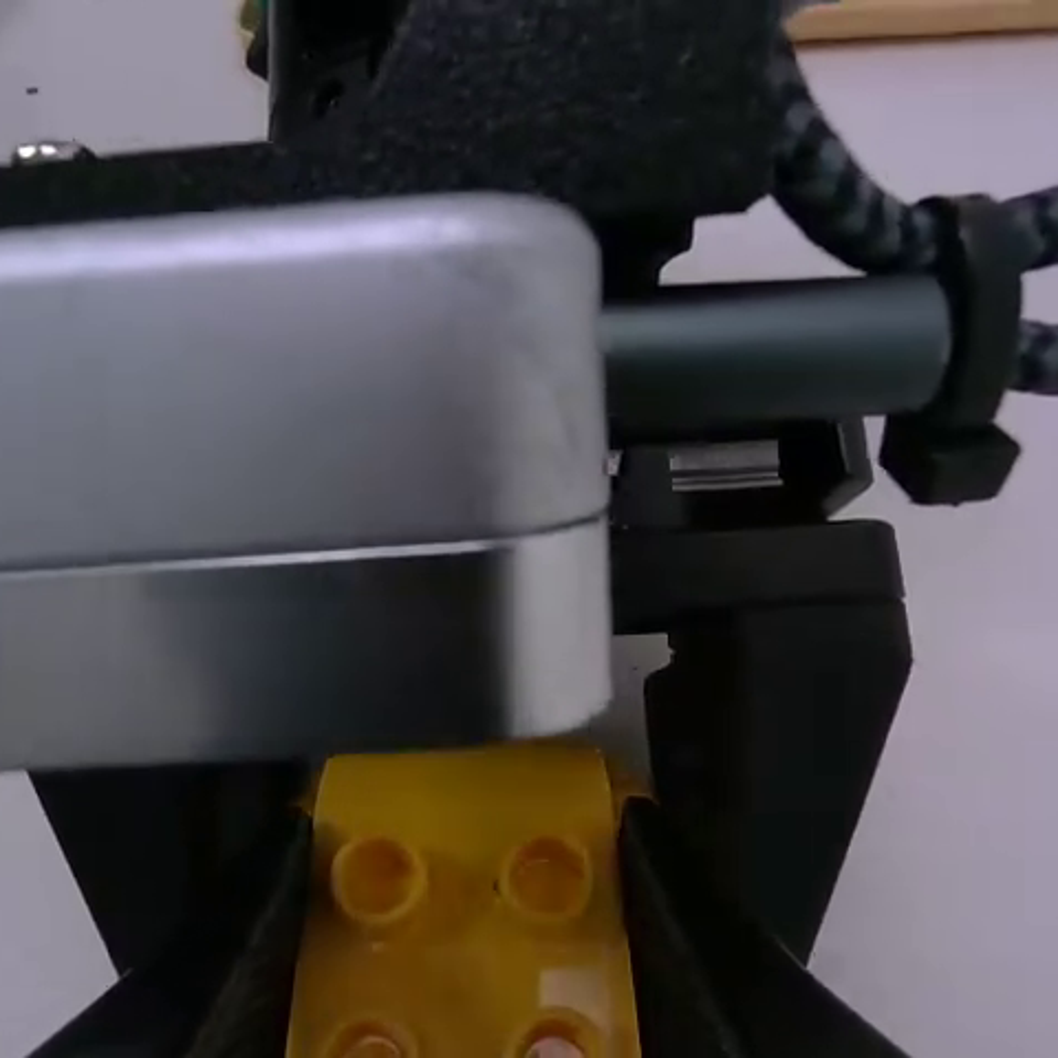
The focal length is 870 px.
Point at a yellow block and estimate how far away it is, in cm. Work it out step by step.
Position in the image: (463, 931)
Opposite edges: (314, 900), (618, 900)
Apparent size = 618 - 314 = 304 px
True size ≈ 3.0 cm
Depth = focal length * true size / apparent size = 870 * 3.0 / 304 = 8.6 cm
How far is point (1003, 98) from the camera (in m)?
0.292
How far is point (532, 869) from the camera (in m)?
0.086
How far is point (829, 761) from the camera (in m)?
0.093
